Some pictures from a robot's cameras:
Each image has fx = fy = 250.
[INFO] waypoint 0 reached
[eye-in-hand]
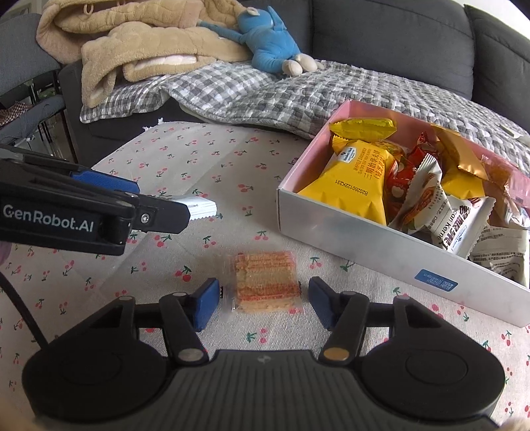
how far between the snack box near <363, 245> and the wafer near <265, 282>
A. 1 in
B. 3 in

B

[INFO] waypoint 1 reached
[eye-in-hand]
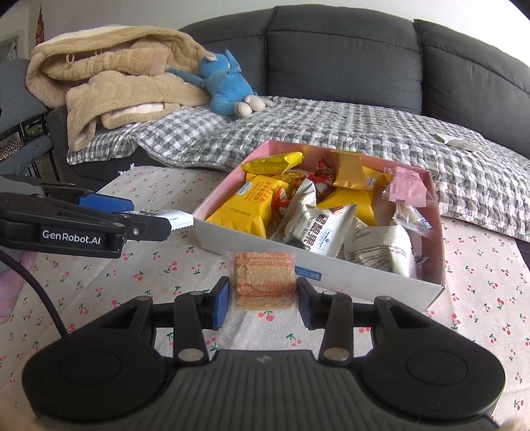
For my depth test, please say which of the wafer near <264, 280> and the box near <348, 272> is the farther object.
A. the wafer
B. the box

B

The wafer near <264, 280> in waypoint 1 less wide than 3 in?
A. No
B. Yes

B

